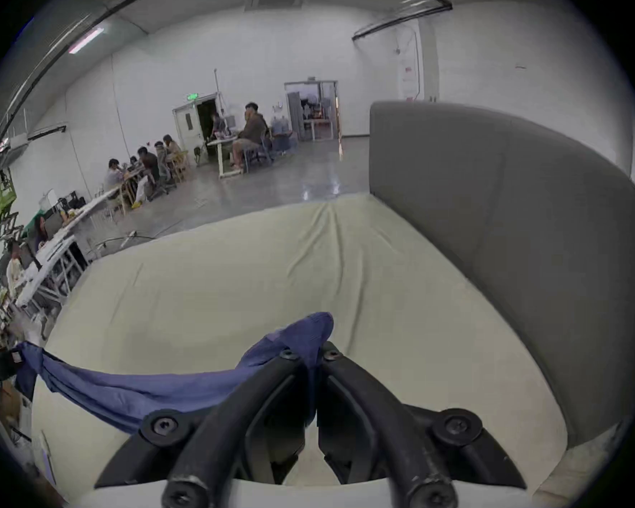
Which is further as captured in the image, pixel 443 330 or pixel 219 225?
pixel 219 225

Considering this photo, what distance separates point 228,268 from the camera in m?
0.684

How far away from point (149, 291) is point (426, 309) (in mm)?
952

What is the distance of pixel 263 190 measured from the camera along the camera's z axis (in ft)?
8.991

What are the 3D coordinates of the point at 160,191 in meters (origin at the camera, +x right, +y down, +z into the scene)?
(-3.369, -1.363, 3.407)

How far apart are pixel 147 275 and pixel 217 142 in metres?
3.486

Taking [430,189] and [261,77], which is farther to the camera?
[261,77]

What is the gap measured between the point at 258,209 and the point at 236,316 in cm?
191.2

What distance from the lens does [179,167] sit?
13.133 ft

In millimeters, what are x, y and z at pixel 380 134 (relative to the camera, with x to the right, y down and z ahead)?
(298, -553, 817)

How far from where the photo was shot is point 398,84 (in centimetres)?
533.0

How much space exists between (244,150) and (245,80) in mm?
3458

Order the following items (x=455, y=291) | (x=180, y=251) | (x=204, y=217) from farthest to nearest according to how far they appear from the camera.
1. (x=204, y=217)
2. (x=180, y=251)
3. (x=455, y=291)

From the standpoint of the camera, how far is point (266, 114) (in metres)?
5.155

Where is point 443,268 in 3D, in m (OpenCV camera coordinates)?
(0.416, 0.049, 0.594)

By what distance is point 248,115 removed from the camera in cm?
299.7

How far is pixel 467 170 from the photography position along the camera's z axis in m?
0.449

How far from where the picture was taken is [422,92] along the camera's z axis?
4.641m

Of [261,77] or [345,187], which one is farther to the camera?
[261,77]

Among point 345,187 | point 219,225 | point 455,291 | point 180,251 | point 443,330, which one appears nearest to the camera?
point 443,330

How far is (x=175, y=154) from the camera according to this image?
3735mm

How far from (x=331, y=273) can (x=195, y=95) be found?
6.843m

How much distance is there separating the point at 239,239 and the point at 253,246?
0.341 ft
